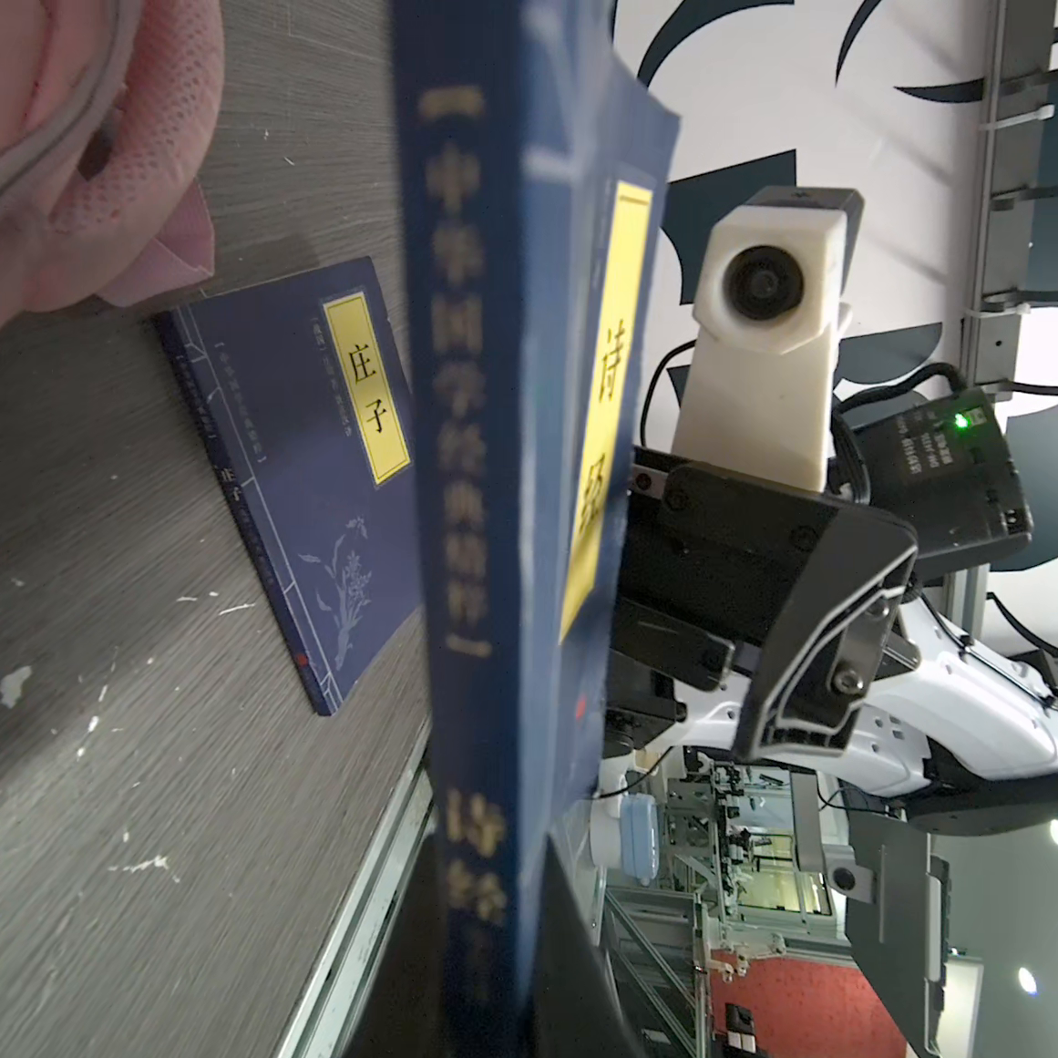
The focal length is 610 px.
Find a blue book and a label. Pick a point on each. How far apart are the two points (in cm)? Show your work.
Blue book: pixel (286, 354), depth ≈ 28.1 cm
Label: pixel (346, 313), depth ≈ 31.6 cm
Gap in the image plane ≈ 3.5 cm
Depth gap = 31.6 - 28.1 = 3.5 cm
Straight-line distance = √(gap in the image plane² + depth gap²) = √(3.5² + 3.5²) = 4.9 cm
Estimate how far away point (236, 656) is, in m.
0.255
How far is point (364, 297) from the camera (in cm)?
32.6
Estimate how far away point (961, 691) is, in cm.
34.1
